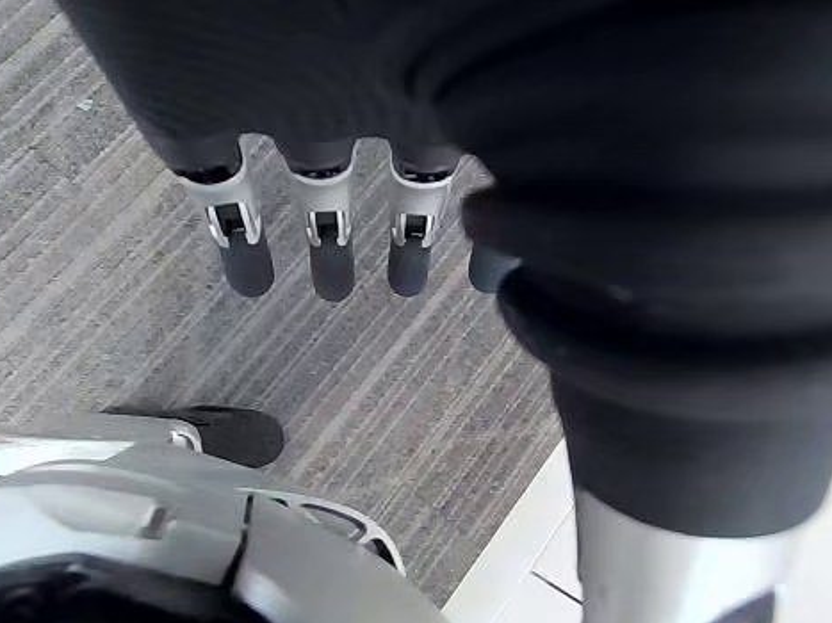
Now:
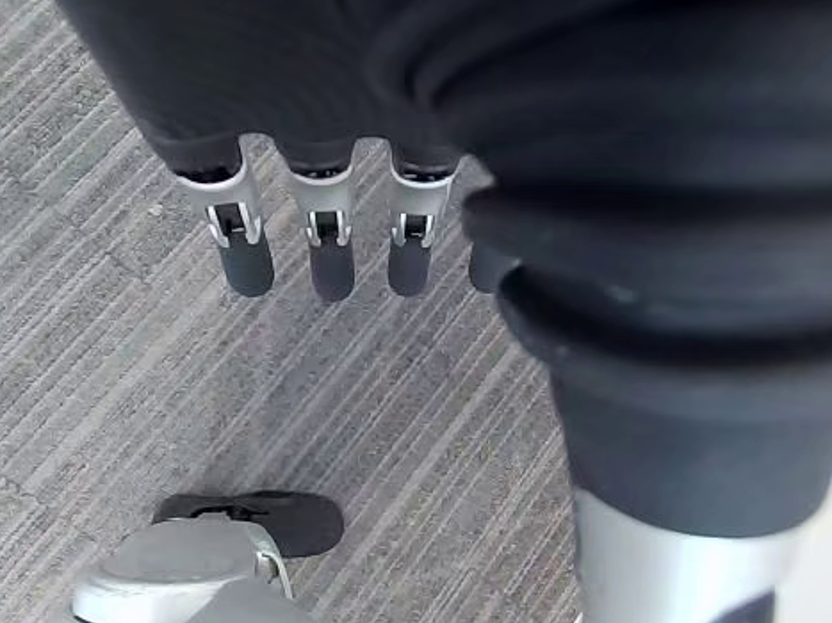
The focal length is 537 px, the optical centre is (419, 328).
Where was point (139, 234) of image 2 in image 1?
[67, 130]
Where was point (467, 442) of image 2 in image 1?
[405, 366]
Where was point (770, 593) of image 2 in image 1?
on the gripper
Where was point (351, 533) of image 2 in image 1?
[291, 449]
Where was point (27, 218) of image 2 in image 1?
out of view
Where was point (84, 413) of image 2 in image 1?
[9, 318]
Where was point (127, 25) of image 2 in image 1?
on the gripper
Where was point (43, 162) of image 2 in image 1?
out of view
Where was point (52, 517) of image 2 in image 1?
out of view
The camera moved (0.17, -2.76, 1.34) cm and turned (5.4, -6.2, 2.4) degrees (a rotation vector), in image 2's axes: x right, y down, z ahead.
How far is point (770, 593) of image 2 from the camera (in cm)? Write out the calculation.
In image 1: it moves with the camera, so can't triangulate
Depth ≈ 7.5 cm
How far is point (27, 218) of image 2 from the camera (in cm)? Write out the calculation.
In image 1: out of view, so can't triangulate
Depth ≈ 50.4 cm
